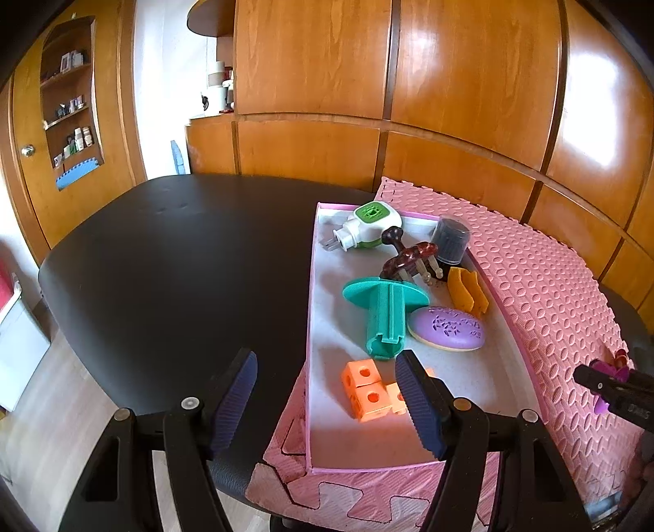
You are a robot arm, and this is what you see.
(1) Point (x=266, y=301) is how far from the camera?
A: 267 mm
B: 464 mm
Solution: A
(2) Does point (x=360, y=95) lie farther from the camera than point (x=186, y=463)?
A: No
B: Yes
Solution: B
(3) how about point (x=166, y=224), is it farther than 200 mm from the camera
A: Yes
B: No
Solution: A
